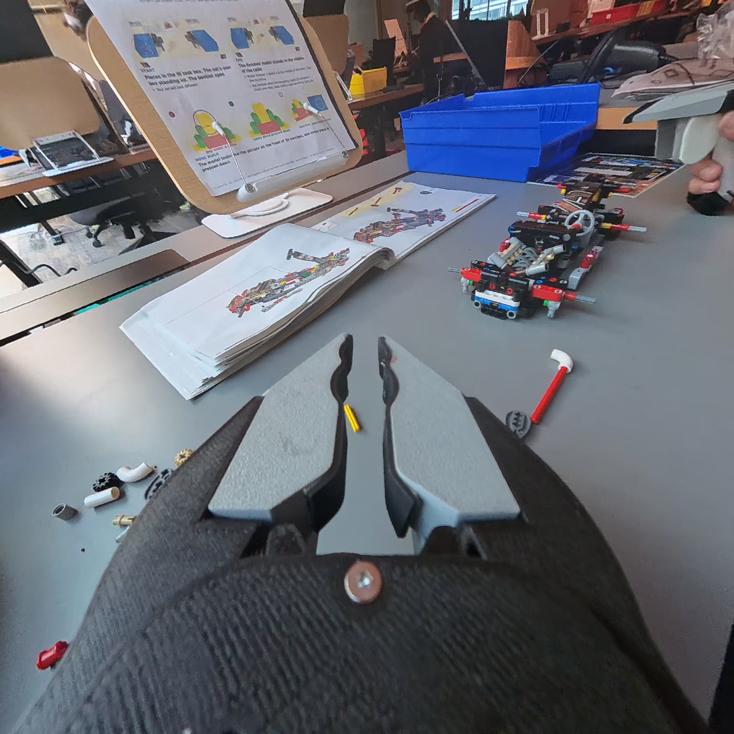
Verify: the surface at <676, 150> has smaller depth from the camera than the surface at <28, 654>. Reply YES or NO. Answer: NO.
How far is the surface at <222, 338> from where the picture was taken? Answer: ~0.286 m.
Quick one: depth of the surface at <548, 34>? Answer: ~2.737 m.
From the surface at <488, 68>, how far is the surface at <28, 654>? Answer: ~1.246 m.
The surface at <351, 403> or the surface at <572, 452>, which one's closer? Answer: The surface at <572, 452>.
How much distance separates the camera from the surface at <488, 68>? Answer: ~0.819 m.
